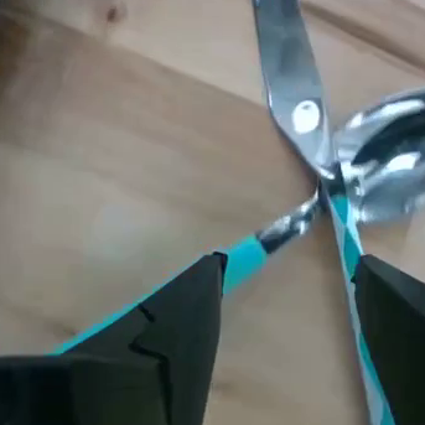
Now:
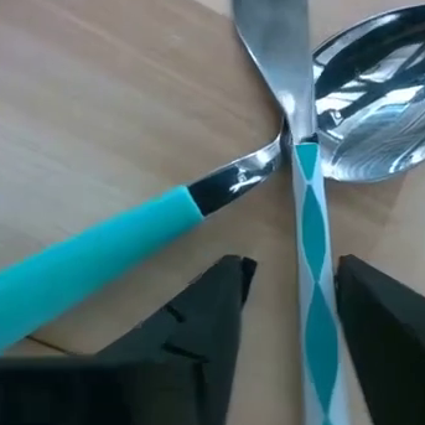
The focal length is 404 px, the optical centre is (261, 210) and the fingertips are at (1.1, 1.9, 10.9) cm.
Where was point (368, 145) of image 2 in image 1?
[384, 196]
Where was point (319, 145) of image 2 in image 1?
[348, 198]
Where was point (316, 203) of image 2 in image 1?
[353, 240]
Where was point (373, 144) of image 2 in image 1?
[387, 195]
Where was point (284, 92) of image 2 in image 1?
[317, 162]
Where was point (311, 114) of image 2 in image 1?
[339, 176]
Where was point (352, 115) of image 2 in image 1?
[370, 175]
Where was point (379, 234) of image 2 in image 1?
[400, 259]
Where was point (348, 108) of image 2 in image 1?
[366, 170]
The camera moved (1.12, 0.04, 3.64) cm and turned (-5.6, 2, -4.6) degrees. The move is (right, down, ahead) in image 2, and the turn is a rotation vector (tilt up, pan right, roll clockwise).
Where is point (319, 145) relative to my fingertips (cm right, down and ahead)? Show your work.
Match in image 1: (348, 198)
Lens distortion: small
Corrected for the turn = (348, 198) rotated by (5.6, -2, 4.6) degrees = (336, 165)
Shift in y = 165 - 145 = 20 px
Pixels from centre = 165 - 210 = -45 px
Depth = (focal length · move down - pixels from centre · move ahead) / shift = (404 · 0.04 - (-45) · 3.64) / 20 = (16.16 - (-163.8)) / 20 = 179.96 / 20 = 9.0 cm
Right of the camera = (x - centre x) · depth / focal length = (319 - 261) · 9.0 / 404 = 1.3 cm
Down from the camera = (y - centre y) · depth / focal length = (145 - 210) · 9.0 / 404 = -1.4 cm
Offset = (right, down, depth) - fingertips = (1.3, -1.4, 9.0) - (1.1, 1.9, 10.9) = (0.2, -3.3, -1.9) cm
Is that point where the fingertips would close? no
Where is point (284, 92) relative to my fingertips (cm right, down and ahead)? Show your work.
Match in image 1: (317, 162)
Lens distortion: small
Corrected for the turn = (317, 162) rotated by (5.6, -2, 4.6) degrees = (309, 126)
Shift in y = 126 - 92 = 34 px
Pixels from centre = 126 - 210 = -84 px
Depth = (focal length · move down - pixels from centre · move ahead) / shift = (404 · 0.04 - (-84) · 3.64) / 34 = (16.16 - (-305.76)) / 34 = 321.92 / 34 = 9.5 cm
Right of the camera = (x - centre x) · depth / focal length = (284 - 261) · 9.5 / 404 = 0.5 cm
Down from the camera = (y - centre y) · depth / focal length = (92 - 210) · 9.5 / 404 = -2.8 cm
Offset = (right, down, depth) - fingertips = (0.5, -2.8, 9.5) - (1.1, 1.9, 10.9) = (-0.6, -4.7, -1.4) cm
Is that point where the fingertips would close? no
